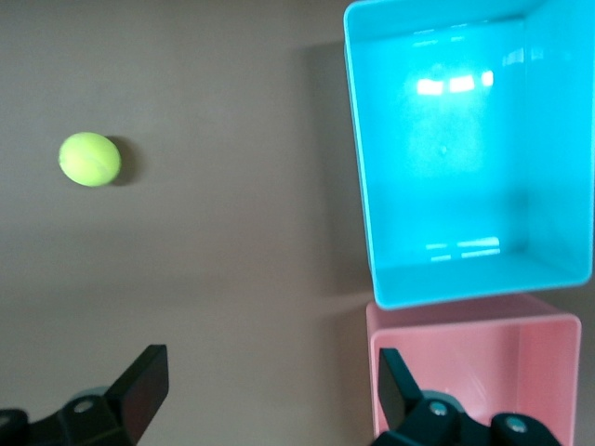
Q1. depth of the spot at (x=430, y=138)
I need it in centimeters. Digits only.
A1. 46.9

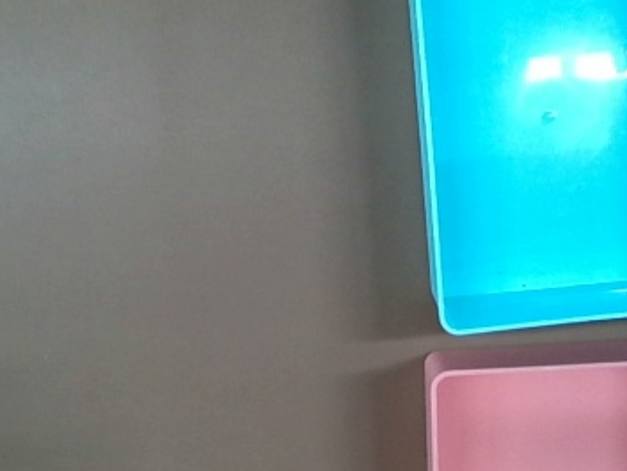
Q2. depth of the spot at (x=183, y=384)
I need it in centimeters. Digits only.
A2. 62.1

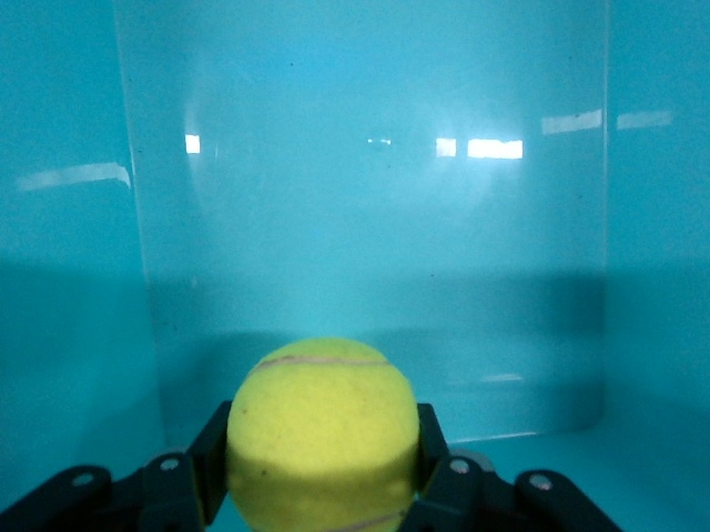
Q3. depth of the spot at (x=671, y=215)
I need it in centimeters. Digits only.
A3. 17.1

